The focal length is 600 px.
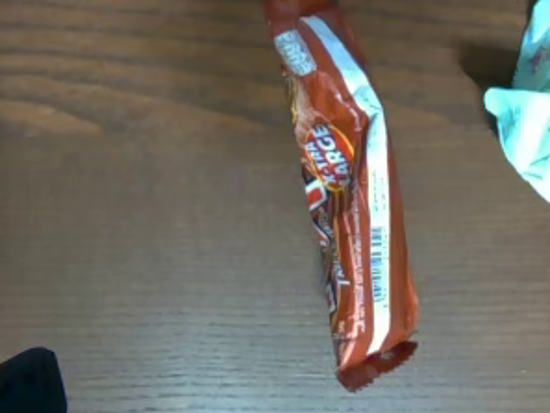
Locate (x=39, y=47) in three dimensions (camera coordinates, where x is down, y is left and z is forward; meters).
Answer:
(-0.073, 0.106, 0.282)

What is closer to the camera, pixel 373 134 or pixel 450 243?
pixel 373 134

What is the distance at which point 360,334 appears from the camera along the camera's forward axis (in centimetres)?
24.4

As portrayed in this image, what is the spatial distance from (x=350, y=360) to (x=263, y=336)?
5.2cm

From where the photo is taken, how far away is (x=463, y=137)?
0.278 meters

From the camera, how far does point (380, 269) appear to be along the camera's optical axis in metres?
0.249

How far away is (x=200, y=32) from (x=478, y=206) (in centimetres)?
15.4

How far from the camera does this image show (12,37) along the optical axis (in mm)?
282

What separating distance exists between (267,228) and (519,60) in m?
0.145

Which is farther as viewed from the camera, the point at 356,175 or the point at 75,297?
the point at 75,297

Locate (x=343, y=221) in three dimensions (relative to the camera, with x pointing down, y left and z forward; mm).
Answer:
(6, -29, 251)

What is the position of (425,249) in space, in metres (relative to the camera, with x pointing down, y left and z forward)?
(0.020, -0.071, 0.280)

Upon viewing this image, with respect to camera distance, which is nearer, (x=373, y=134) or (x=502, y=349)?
(x=373, y=134)

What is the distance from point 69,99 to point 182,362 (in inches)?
5.12

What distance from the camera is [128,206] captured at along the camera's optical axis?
28.3cm

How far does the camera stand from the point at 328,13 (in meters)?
0.258

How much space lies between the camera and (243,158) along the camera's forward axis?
28.1 centimetres

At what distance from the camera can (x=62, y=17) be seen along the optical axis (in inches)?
11.08

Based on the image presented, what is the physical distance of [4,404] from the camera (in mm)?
91

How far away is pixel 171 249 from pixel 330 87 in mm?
104

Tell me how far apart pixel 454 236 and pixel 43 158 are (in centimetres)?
19.2
